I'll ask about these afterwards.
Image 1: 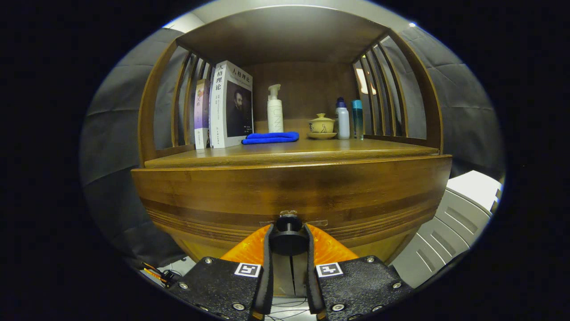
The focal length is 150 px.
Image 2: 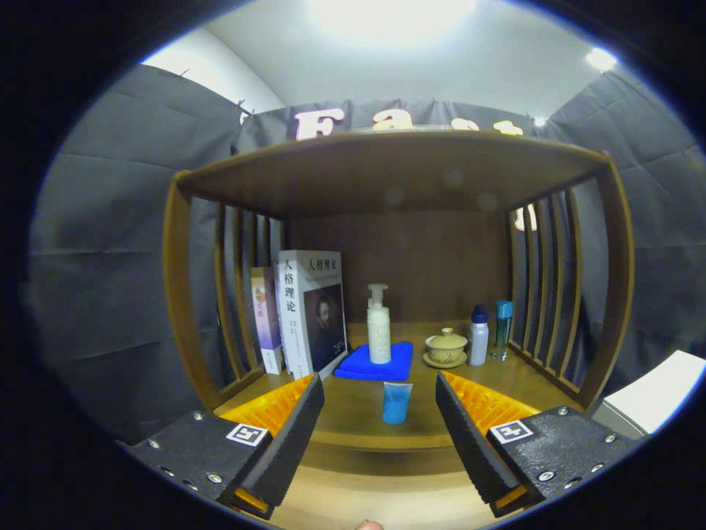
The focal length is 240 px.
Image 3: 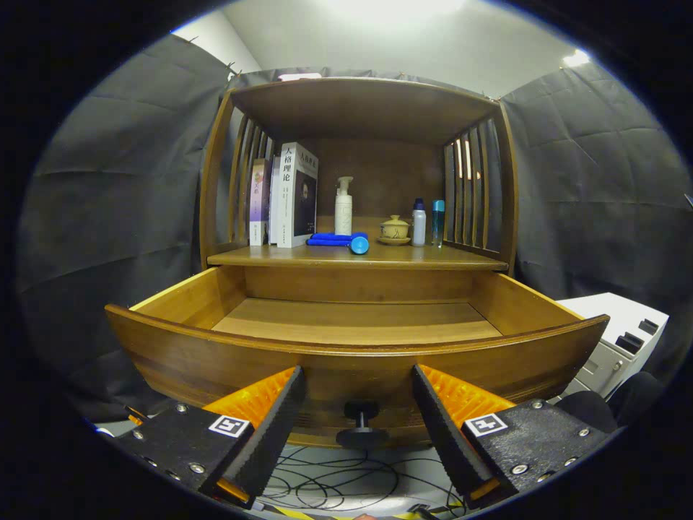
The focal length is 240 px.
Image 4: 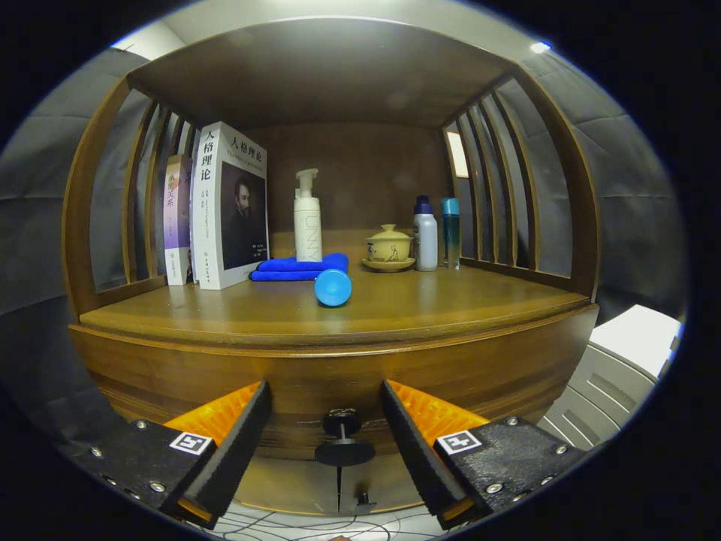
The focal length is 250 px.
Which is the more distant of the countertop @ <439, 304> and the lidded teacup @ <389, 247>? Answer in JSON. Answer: {"answer": "lidded teacup"}
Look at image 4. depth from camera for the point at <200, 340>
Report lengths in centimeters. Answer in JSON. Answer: {"answer_cm": 13.0}
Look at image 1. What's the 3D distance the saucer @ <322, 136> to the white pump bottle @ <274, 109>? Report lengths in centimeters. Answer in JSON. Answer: {"answer_cm": 15.5}
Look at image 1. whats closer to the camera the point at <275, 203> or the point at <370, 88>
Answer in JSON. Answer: {"answer": "point at <275, 203>"}
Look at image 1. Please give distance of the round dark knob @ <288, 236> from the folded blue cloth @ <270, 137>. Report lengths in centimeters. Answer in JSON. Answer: {"answer_cm": 28.4}
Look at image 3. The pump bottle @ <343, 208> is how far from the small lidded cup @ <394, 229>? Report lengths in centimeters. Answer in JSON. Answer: {"answer_cm": 13.9}
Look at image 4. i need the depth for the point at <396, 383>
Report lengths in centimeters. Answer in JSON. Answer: {"answer_cm": 13.5}
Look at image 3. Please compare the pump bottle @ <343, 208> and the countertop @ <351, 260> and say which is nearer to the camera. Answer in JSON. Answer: {"answer": "countertop"}
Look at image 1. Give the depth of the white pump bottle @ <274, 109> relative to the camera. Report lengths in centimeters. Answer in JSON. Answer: {"answer_cm": 37.4}
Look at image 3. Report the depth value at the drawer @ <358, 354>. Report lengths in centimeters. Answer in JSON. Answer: {"answer_cm": 13.7}
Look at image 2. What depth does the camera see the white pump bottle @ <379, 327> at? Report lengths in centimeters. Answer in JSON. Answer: {"answer_cm": 42.8}
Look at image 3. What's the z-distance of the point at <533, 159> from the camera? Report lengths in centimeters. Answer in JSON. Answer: {"answer_cm": 84.2}
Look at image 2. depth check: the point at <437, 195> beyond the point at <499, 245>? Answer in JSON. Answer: {"answer": false}
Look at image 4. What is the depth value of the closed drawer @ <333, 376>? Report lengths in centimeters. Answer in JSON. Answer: {"answer_cm": 13.5}
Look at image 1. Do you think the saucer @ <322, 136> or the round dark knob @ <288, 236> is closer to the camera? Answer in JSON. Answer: {"answer": "round dark knob"}
